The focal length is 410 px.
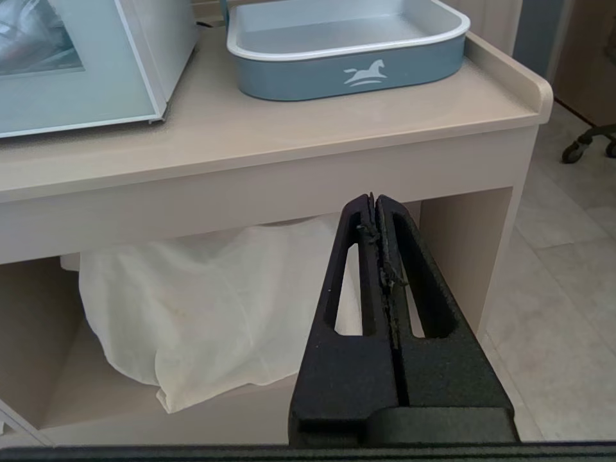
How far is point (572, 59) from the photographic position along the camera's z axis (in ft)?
6.68

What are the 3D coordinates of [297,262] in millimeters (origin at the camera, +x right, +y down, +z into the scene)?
(-17, 51, 695)

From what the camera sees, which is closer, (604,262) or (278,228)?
(278,228)

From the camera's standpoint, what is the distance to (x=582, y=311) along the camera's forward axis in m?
1.25

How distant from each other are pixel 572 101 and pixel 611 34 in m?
0.61

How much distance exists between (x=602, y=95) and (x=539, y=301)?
1289mm

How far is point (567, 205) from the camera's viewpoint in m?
1.59

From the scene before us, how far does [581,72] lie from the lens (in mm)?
2001

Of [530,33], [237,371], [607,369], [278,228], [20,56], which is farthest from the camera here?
[530,33]

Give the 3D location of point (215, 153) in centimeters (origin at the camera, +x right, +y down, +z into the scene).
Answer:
(-10.2, -8.7, 47.3)

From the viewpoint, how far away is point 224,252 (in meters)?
0.69

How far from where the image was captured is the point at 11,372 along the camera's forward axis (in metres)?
0.74

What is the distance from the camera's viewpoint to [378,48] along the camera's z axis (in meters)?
0.52

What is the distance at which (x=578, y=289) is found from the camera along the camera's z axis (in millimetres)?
1304

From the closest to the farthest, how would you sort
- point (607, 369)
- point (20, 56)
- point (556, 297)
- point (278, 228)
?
1. point (20, 56)
2. point (278, 228)
3. point (607, 369)
4. point (556, 297)

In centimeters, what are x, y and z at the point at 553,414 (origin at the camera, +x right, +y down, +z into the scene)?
(64.6, 48.5, 104.1)

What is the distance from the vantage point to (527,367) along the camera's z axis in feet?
3.73

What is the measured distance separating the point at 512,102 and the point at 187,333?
635mm

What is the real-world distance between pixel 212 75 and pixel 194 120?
5.99 inches

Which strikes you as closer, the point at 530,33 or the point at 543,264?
the point at 543,264

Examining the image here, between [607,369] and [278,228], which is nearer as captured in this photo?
[278,228]

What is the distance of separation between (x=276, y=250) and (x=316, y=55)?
30.4 centimetres

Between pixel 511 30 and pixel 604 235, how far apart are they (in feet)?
2.88
